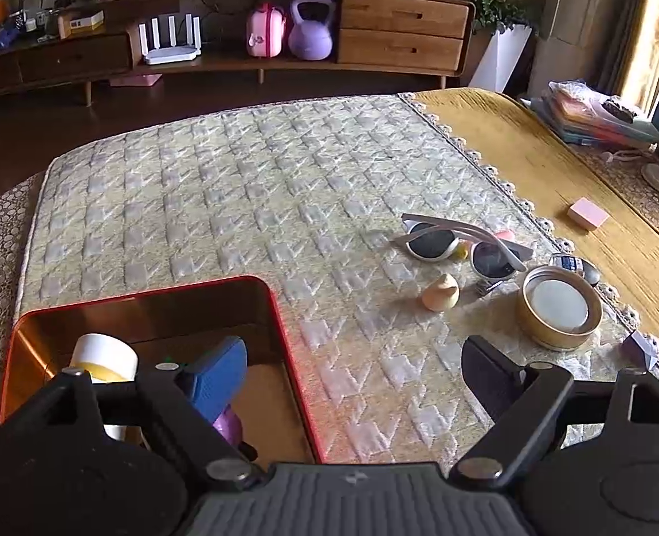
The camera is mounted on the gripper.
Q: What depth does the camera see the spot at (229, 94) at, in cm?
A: about 163.3 cm
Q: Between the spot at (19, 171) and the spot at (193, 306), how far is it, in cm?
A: about 149.2 cm
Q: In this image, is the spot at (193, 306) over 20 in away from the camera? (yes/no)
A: no
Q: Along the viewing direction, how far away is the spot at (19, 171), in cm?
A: about 125.5 cm
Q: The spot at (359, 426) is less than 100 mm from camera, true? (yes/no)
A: no
